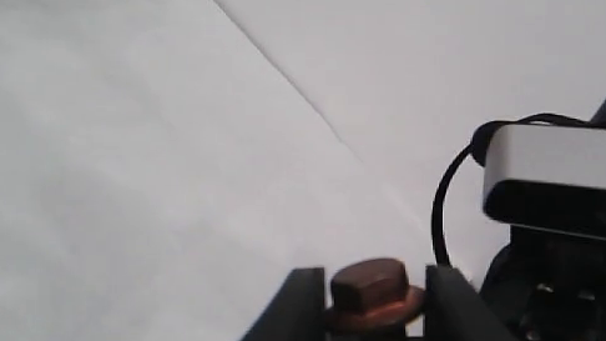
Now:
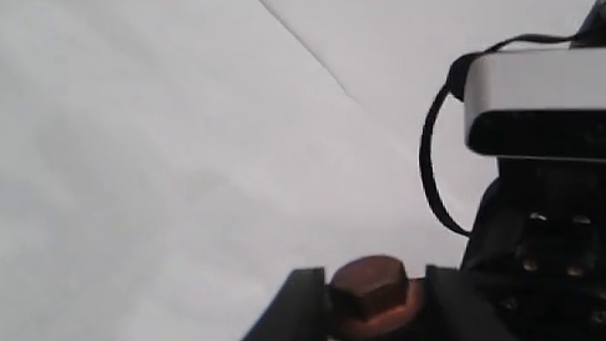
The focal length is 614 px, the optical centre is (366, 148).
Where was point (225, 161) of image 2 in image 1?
[219, 204]
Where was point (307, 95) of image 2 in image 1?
[300, 138]
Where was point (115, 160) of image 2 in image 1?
[111, 203]
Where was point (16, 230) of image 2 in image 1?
[13, 273]
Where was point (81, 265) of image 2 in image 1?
[76, 308]
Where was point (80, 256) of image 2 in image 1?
[75, 300]
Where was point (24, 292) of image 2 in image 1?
[19, 336]
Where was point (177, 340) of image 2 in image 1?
out of view
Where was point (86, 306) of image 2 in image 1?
out of view
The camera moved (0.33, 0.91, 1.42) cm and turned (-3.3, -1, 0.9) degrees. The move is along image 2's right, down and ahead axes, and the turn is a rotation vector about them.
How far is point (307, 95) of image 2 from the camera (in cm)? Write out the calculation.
Same point in image 1: (300, 138)
Lens distortion: small
Corrected for the turn = (300, 138) rotated by (3.3, 1, -0.9) degrees = (310, 104)
Parallax in y = 104 - 95 = 9 px, too small to triangulate
Depth by eye ≈ 74.9 cm
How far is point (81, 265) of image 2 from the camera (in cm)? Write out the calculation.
Same point in image 1: (76, 308)
Lens distortion: small
Corrected for the turn = (76, 308) rotated by (3.3, 1, -0.9) degrees = (95, 274)
Parallax in x = 95 - 81 = 14 px
Pixels from centre = 95 - 366 = -271 px
Depth = (focal length * move right - pixels from centre * move ahead) / parallax = (614 * 0.33 - (-271) * 1.42) / 14 = (202.62 - (-384.82)) / 14 = 587.44 / 14 = 42.0 cm
